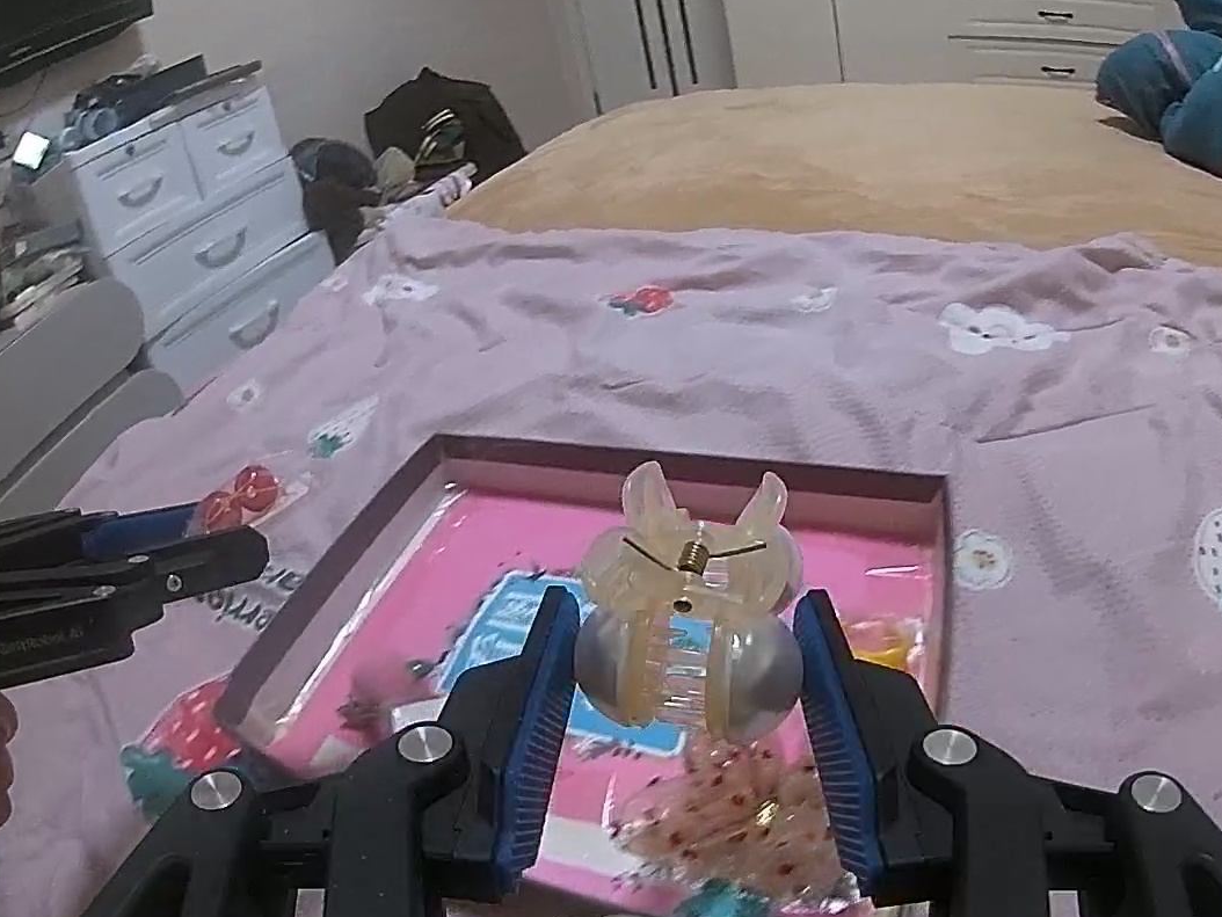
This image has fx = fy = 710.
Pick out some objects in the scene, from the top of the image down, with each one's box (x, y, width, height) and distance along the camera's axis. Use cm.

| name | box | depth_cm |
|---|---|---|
| black bag | [365, 67, 161, 117] | 202.9 |
| white chest of drawers | [36, 79, 296, 315] | 117.2 |

